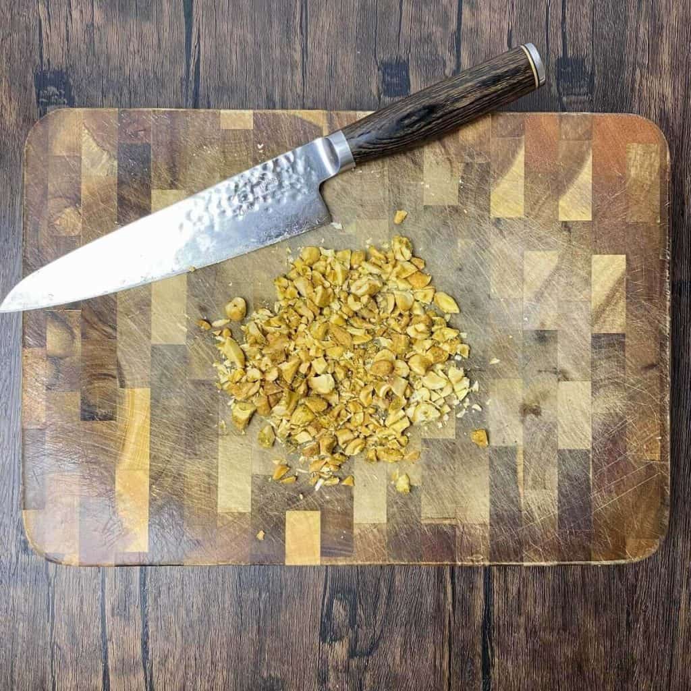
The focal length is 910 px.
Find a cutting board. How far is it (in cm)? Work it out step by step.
Pixel: (482, 245)
Edges: (27, 366), (665, 332)
Size in the image = sqrt((665 - 27)**2 + (366 - 332)**2) = 639 px
Real size ~ 37.2 cm
Depth = focal length * real size / size in the image = 910 * 37.2 / 639 = 53.0 cm
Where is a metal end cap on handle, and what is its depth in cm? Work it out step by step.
Pixel: (536, 63)
Edges: (528, 44), (543, 84)
Size in the image = sqrt((543 - 528)**2 + (84 - 44)**2) = 43 px
Real size ~ 2.4 cm
Depth = focal length * real size / size in the image = 910 * 2.4 / 43 = 50.8 cm
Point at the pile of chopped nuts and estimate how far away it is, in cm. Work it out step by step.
Pixel: (345, 357)
Edges: (231, 407), (459, 310)
Size in the image = sqrt((459 - 231)**2 + (407 - 310)**2) = 248 px
Real size ~ 14.2 cm
Depth = focal length * real size / size in the image = 910 * 14.2 / 248 = 52.1 cm
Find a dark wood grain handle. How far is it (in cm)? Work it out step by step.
Pixel: (447, 104)
Edges: (351, 148), (540, 61)
Size in the image = sqrt((540 - 351)**2 + (148 - 61)**2) = 208 px
Real size ~ 11.6 cm
Depth = focal length * real size / size in the image = 910 * 11.6 / 208 = 50.8 cm
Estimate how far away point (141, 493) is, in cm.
53.1
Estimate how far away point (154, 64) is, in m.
0.548
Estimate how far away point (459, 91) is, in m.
0.508
